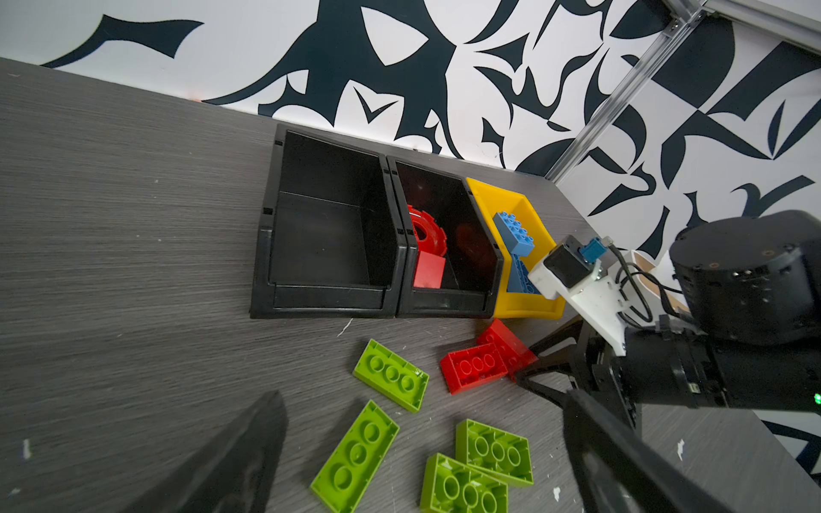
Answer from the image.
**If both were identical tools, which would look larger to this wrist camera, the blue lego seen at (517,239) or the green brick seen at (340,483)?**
the green brick

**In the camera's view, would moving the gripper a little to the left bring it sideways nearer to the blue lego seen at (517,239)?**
no

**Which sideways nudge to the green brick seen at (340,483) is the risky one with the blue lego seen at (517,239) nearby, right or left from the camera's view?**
right

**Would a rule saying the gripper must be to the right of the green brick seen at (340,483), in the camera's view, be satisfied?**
yes

